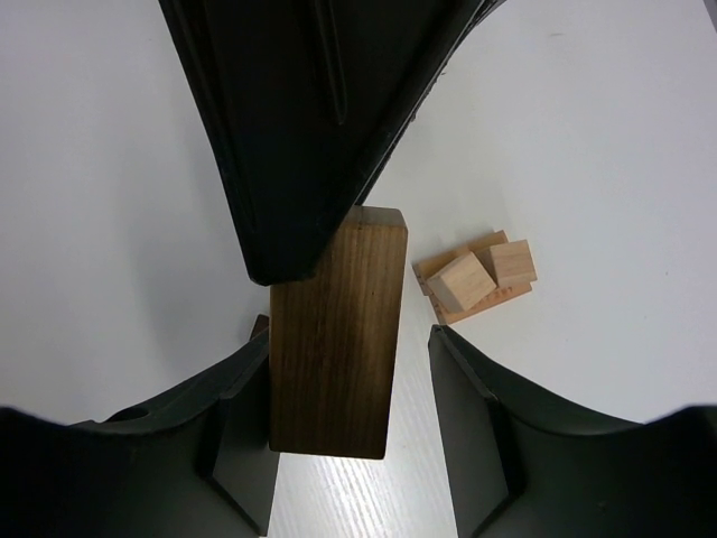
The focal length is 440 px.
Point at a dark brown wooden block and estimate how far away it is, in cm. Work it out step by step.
Pixel: (334, 319)
Edge pixels: (270, 323), (397, 336)
Apparent size = √((397 − 270)² + (336 − 323)²) = 128 px
Actual size ≈ 2.9 cm
Distance = focal length × actual size / apparent size = 440 × 2.9 / 128 = 10.0 cm
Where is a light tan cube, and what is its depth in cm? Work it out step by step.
Pixel: (464, 280)
Edge pixels: (440, 300), (483, 267)
Apparent size = √((483 − 440)² + (300 − 267)²) = 54 px
Actual size ≈ 3.7 cm
Distance = focal length × actual size / apparent size = 440 × 3.7 / 54 = 30.1 cm
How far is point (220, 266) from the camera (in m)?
0.30
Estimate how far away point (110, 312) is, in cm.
28.5
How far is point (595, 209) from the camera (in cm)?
37.2
